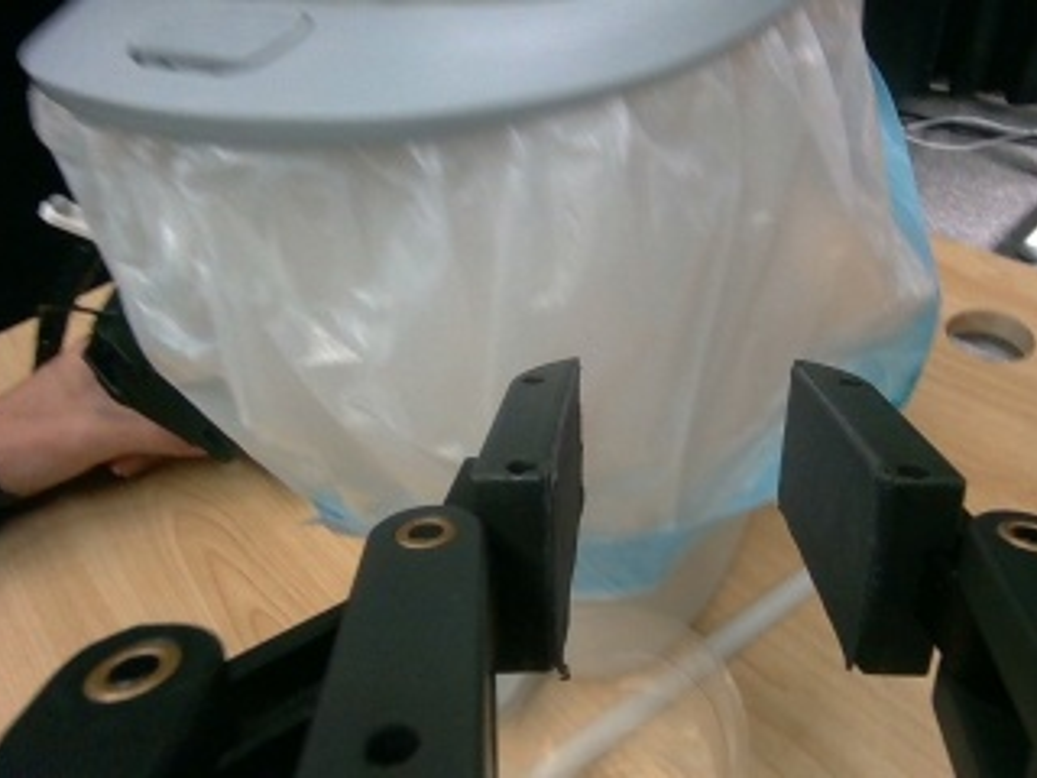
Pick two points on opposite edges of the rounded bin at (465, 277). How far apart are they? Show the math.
Physical size ≈ 21.7 cm
Edge pixels: (134, 332), (934, 332)
Apparent size = 934 - 134 = 800 px
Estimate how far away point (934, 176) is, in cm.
174.2
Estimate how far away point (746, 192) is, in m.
0.145
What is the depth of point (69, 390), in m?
0.345
